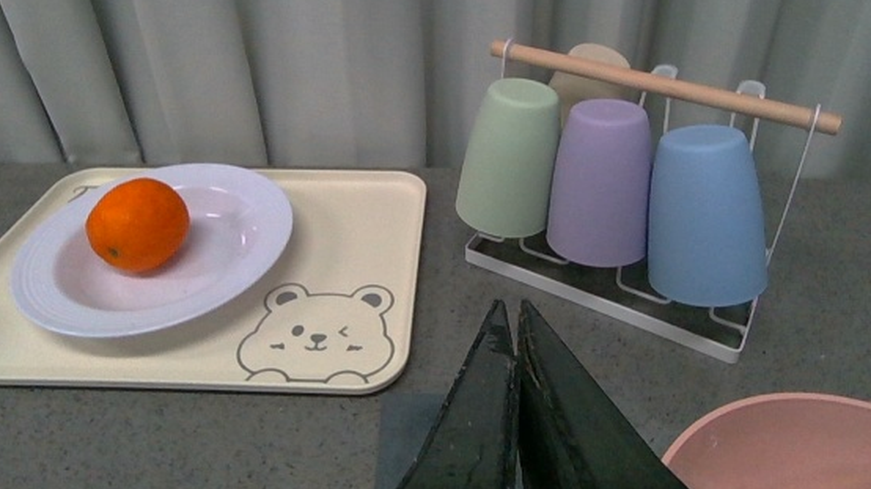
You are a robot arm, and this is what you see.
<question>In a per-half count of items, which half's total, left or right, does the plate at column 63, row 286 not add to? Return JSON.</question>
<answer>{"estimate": "right"}</answer>
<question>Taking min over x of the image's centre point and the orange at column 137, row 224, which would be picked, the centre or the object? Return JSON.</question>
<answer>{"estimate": "the object"}</answer>
